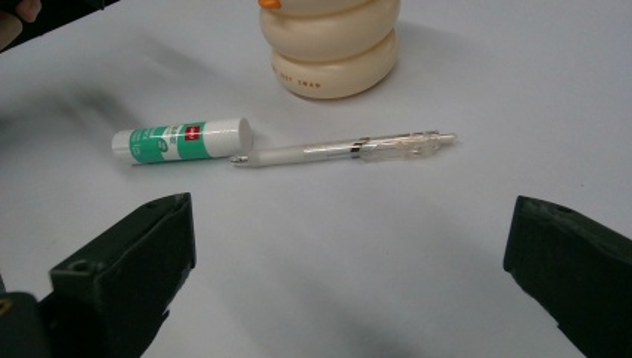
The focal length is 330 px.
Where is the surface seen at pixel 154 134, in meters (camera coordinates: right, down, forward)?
(-0.109, -0.030, 0.219)

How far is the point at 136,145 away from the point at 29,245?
3.72 inches

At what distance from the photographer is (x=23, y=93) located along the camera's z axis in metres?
0.353

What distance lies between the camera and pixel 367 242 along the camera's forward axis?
0.560 feet

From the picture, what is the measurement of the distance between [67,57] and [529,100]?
1.602ft

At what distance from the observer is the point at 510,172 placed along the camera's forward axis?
18.1cm

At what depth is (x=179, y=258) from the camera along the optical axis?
0.225ft

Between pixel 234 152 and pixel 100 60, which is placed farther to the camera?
pixel 100 60

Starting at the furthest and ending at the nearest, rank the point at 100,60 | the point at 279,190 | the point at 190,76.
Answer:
the point at 100,60
the point at 190,76
the point at 279,190

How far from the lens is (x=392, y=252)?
0.538 ft

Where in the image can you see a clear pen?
[346,149]

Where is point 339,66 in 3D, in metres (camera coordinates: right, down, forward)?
(0.016, -0.077, 0.222)

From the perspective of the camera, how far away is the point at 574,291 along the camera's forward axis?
0.071 m

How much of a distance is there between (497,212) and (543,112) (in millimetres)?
86

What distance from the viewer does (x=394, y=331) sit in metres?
0.141

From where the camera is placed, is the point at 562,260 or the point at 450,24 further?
the point at 450,24

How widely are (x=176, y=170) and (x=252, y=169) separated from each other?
0.191 feet

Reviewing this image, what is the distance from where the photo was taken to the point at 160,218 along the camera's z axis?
64 millimetres
